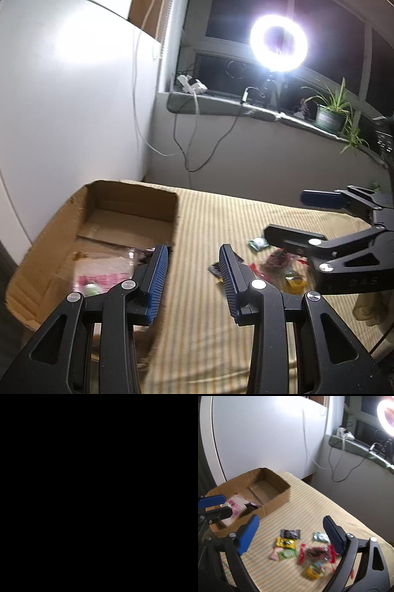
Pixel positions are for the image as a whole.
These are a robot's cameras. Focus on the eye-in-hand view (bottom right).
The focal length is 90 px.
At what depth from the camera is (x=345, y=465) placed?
0.526m

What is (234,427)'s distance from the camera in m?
0.181

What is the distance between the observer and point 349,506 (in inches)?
24.77

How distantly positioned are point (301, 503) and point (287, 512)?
0.061 metres

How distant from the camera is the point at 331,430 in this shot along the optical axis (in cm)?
54.3

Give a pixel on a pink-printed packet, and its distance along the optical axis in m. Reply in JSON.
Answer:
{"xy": [235, 506], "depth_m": 0.216}

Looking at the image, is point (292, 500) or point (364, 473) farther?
point (364, 473)

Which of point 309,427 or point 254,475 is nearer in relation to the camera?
point 254,475

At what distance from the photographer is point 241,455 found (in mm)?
262

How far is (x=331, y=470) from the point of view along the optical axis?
0.623 meters

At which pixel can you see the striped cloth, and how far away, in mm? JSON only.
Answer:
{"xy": [320, 504], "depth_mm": 315}

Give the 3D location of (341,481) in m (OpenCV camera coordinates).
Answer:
(0.324, -0.086, 0.604)

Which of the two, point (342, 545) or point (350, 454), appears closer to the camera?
point (342, 545)

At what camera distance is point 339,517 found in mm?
281

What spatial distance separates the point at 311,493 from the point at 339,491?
0.403 m

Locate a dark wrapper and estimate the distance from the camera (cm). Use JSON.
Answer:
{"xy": [252, 506], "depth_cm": 20.8}

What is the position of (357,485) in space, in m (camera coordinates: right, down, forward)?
(0.413, -0.054, 0.517)

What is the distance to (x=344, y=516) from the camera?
0.285 meters

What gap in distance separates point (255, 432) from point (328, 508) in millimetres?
367

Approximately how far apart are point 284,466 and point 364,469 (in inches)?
18.83
